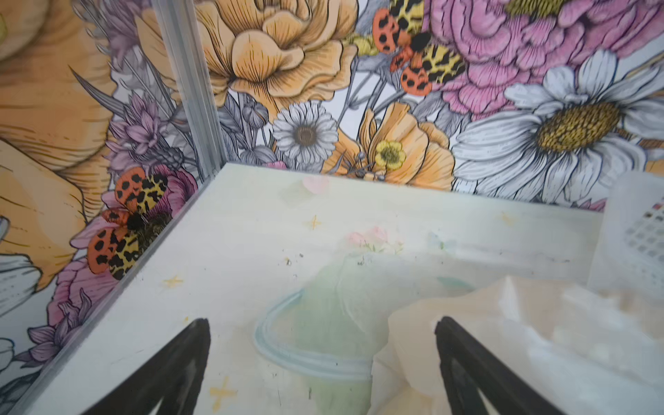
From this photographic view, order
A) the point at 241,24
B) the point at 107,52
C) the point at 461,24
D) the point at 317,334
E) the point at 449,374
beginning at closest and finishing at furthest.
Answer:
the point at 449,374, the point at 317,334, the point at 107,52, the point at 461,24, the point at 241,24

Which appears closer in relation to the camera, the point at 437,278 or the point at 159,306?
the point at 159,306

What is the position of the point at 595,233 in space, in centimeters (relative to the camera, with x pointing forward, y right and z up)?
(38.7, 45.2, -5.3)

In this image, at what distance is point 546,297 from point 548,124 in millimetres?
342

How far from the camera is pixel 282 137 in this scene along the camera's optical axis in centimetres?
46.7

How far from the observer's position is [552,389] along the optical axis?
11.9cm

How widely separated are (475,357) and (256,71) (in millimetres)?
443

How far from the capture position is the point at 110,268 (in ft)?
1.02

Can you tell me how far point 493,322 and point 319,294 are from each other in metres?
0.18

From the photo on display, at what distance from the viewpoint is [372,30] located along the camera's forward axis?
1.127ft

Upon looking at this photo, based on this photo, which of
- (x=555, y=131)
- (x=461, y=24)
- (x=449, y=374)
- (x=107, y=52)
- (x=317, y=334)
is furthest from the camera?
(x=555, y=131)

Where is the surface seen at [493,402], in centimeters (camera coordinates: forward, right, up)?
(6.1, 4.5, -5.0)

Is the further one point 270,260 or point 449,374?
point 270,260

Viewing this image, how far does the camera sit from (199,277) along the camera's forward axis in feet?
0.95

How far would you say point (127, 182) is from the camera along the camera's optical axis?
0.32 meters

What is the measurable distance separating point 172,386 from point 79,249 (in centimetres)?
30.9

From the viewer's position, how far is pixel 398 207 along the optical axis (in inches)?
15.99

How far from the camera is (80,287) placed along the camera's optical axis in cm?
27.5

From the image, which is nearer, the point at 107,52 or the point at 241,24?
the point at 107,52

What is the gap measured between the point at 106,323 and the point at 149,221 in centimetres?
15.6

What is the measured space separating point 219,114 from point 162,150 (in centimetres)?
12.9

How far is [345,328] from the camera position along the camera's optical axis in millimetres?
256

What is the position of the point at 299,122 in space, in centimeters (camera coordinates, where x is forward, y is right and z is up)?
(44.3, -4.6, 13.6)
